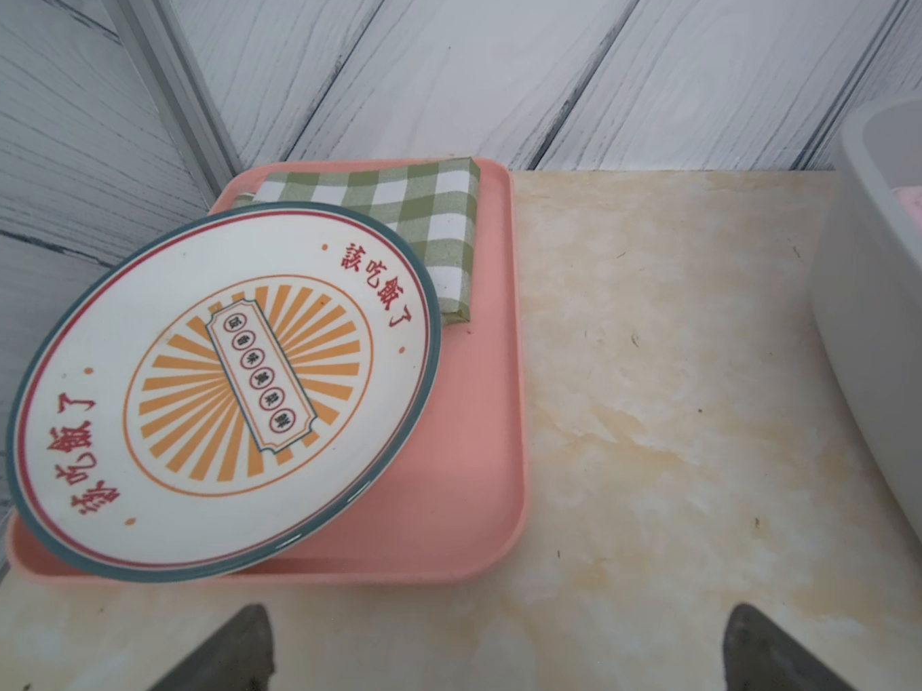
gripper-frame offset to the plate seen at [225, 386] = left 5.1 in, down 1.1 in, forward 5.4 in
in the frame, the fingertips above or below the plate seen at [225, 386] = below
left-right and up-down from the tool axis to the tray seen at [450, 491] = left 0.5 in, down 2.2 in
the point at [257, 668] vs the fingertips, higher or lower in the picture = lower
